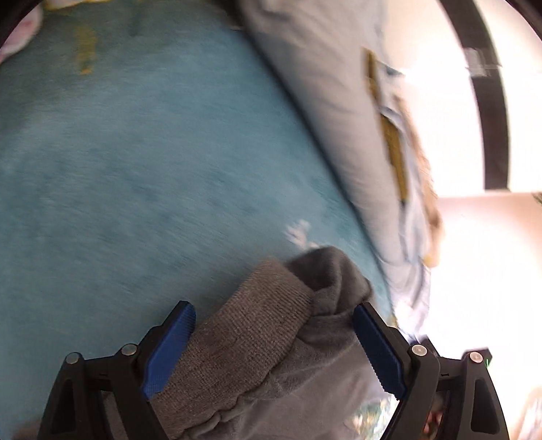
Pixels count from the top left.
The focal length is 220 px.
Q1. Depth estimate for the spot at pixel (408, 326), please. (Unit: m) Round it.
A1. The z-distance from the camera to the spot at pixel (408, 326) is 0.51 metres.

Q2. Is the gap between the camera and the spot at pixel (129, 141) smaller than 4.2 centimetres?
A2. no

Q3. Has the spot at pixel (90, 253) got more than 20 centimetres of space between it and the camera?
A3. no

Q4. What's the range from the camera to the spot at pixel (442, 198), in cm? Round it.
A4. The camera is separated from the spot at pixel (442, 198) by 142 centimetres.

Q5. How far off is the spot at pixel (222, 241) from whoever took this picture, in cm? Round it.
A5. The spot at pixel (222, 241) lies at roughly 14 centimetres from the camera.

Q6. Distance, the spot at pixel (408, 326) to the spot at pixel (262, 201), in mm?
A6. The Euclidean distance from the spot at pixel (408, 326) to the spot at pixel (262, 201) measures 620 millimetres.

